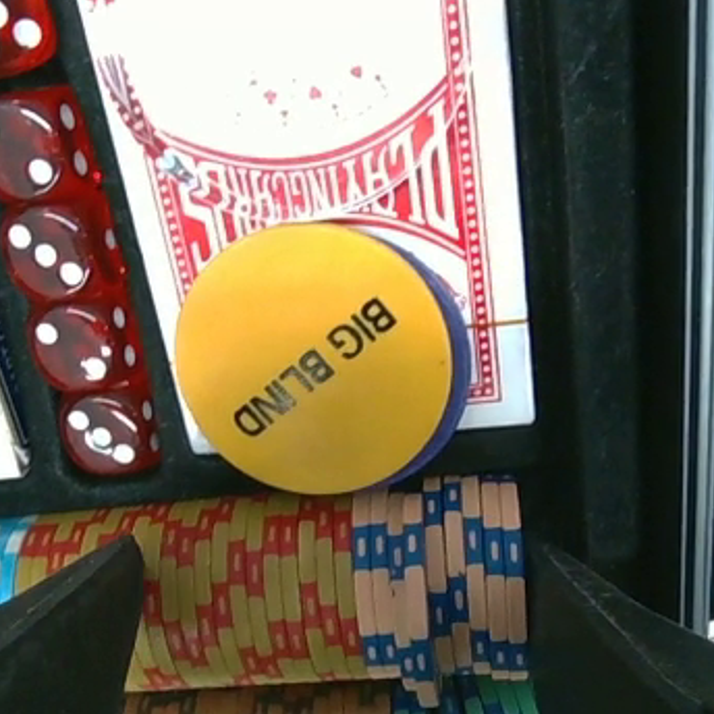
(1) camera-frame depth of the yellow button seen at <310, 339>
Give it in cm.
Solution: about 13.6 cm
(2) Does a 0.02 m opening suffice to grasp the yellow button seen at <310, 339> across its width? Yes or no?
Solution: no
